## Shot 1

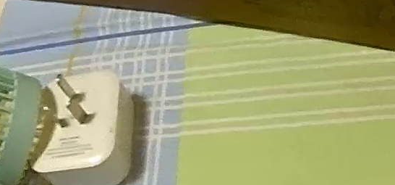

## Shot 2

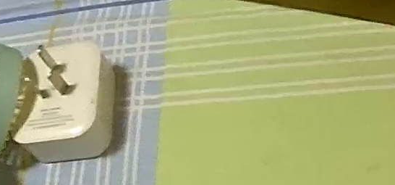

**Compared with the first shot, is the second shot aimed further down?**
yes

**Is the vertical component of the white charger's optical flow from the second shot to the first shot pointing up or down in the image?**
down

